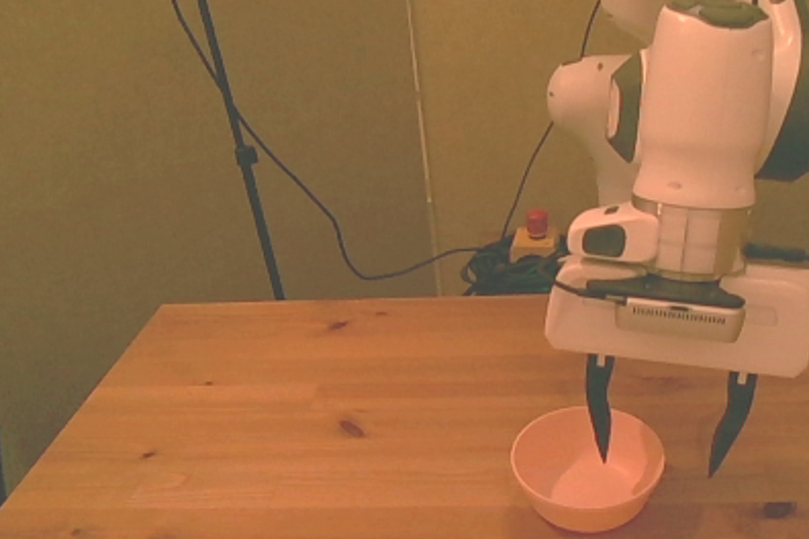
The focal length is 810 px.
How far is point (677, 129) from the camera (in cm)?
53.2
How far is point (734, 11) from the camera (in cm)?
51.9
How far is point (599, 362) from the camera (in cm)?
63.5
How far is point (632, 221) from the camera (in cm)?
56.8
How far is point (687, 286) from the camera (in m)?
0.578
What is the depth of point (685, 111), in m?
0.526
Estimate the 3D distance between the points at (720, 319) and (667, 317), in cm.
3.8
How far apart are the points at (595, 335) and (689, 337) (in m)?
0.070
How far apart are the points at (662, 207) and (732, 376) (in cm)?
14.7
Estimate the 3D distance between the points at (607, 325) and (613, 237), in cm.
7.3
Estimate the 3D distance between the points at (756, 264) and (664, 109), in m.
0.135
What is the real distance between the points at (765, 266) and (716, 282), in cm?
3.8
